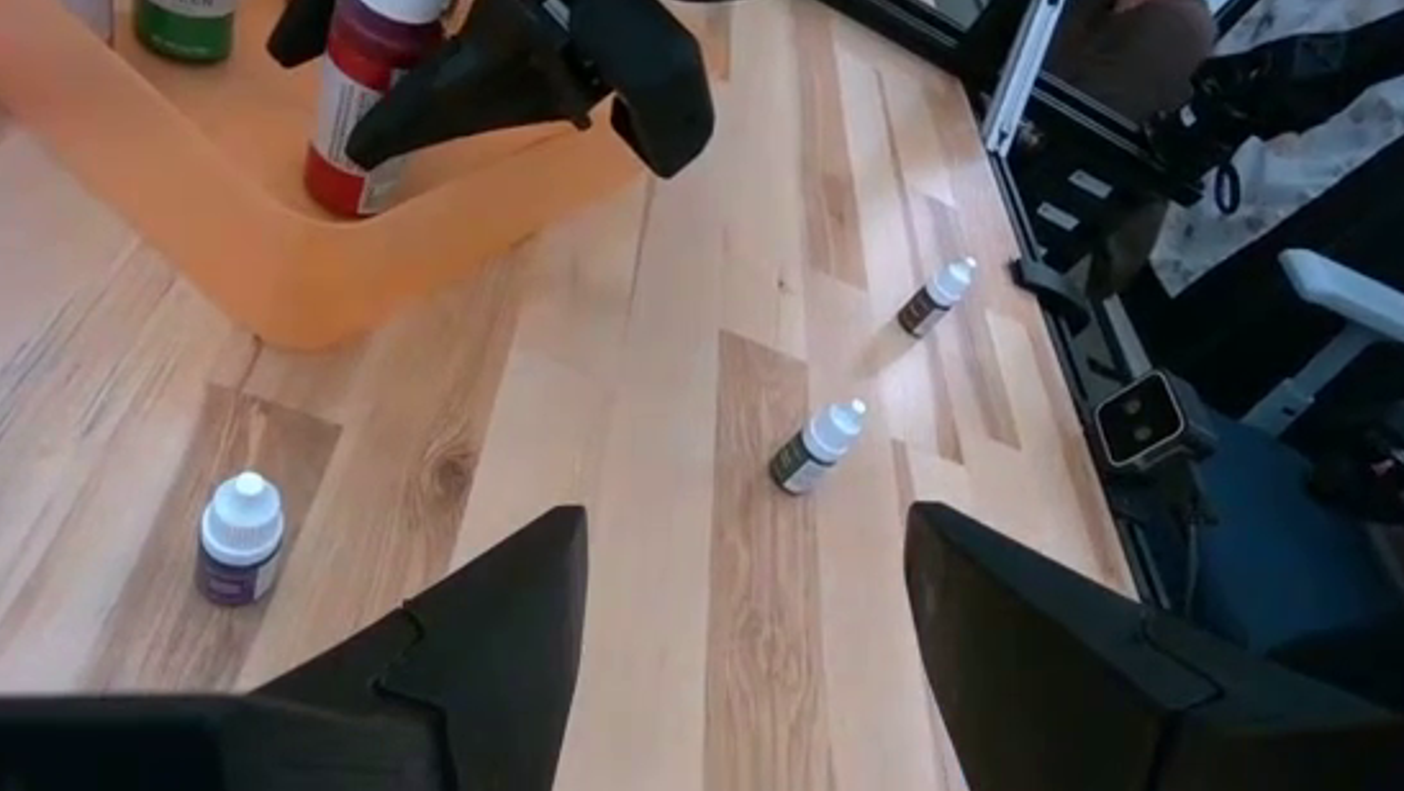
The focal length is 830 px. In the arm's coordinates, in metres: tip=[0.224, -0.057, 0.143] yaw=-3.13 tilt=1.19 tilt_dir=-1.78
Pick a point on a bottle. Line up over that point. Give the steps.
Bottle: at (817, 445)
Spot straight below the gripper: below the picture
Offset right in the picture ≈ 0.106 m
Offset up in the picture ≈ 0.150 m
Picture right, in the arm's axes = (cos(yaw), sin(yaw)) = (cos(-3.13), sin(-3.13)) = (-1.000, -0.012)
Picture up, in the arm's axes = (-sin(yaw), cos(yaw)) = (0.012, -1.000)
Move = offset right * picture right + offset up * picture up = 0.106 * (-1.000, -0.012) + 0.150 * (0.012, -1.000) = (-0.104, -0.151) m
Target = tip + move = (0.224, -0.057) + (-0.104, -0.151) = (0.120, -0.208) m
Distance to move = sqrt((-0.104)^2 + (-0.151)^2) = 0.183 m
Lined up already (within 0.02 m)? 0.183 >= 0.02, so no
